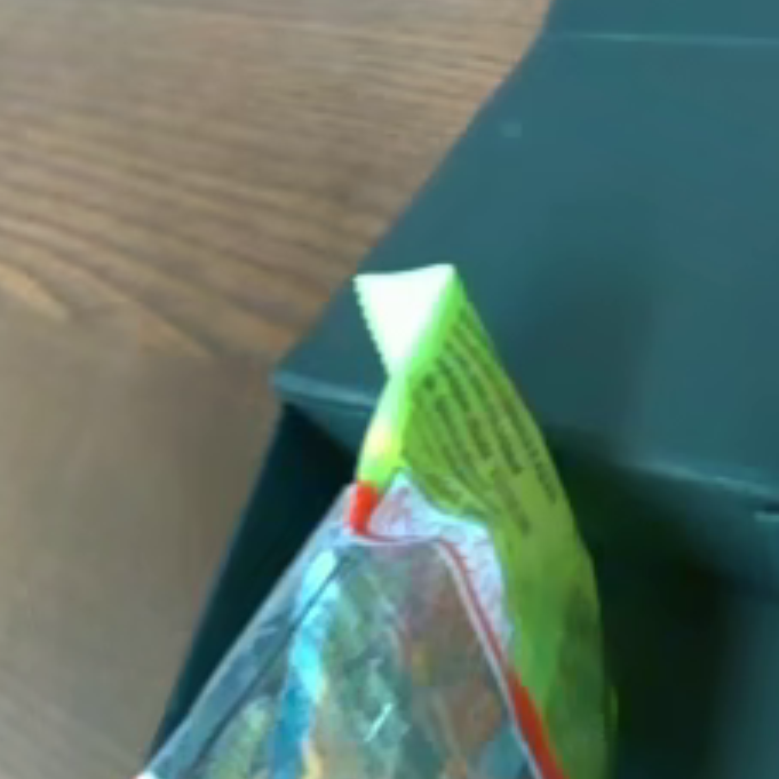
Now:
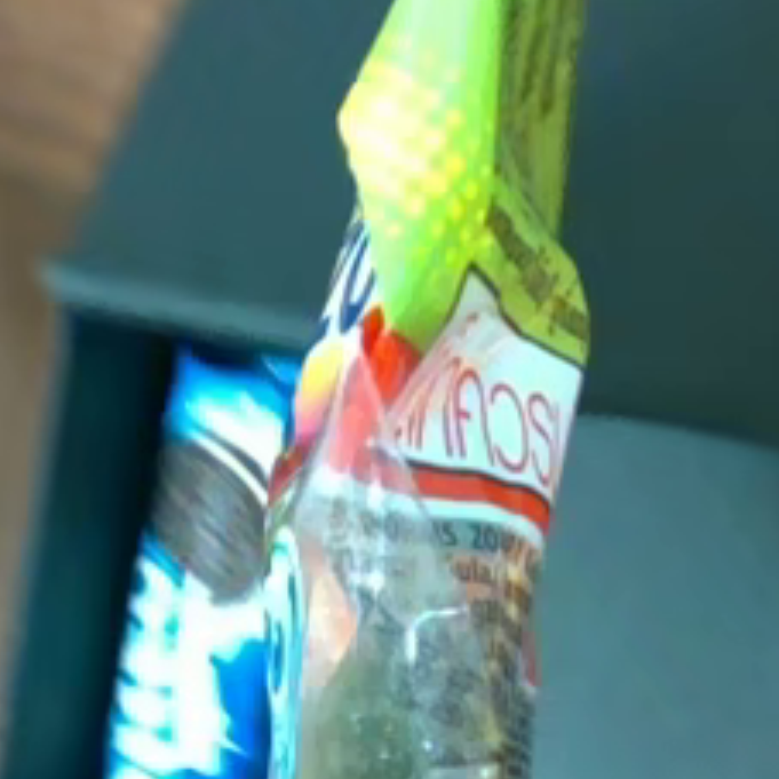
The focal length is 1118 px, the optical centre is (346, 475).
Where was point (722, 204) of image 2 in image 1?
out of view
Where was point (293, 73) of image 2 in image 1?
[518, 240]
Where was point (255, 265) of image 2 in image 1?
hidden
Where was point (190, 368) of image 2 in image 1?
hidden
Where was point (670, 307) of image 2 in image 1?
out of view
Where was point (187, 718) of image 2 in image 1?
out of view
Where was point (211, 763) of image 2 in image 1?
out of view
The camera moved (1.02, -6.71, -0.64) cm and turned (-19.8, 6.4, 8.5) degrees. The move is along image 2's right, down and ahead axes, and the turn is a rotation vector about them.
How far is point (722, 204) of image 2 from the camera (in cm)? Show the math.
Match in image 1: out of view, so can't triangulate
Estimated depth ≈ 23.1 cm
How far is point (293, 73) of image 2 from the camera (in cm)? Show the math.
Match in image 1: (518, 240)
Lens distortion: small
Without the rotation = (518, 240) rotated by (19.8, -6.4, -8.5) degrees = (334, -227)
Disparity in y = -227 − 73 = -300 px
Pixels from centre = -227 − 475 = -702 px
Depth = (focal length × move down − pixels from centre × move ahead) / disparity = (1118 × (-6.71) − (-702) × (-0.64)) / (-300) = (-7501.78 − 449.28) / (-300) = -7951.06 / (-300) = 26.5 cm
